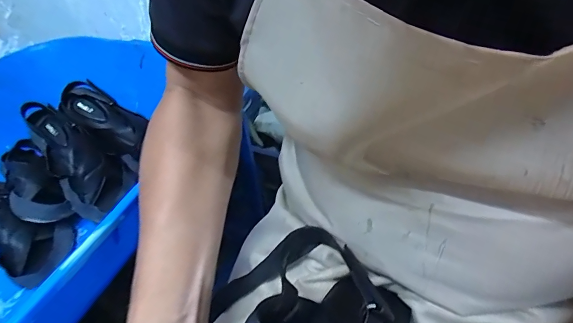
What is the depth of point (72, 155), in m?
0.569
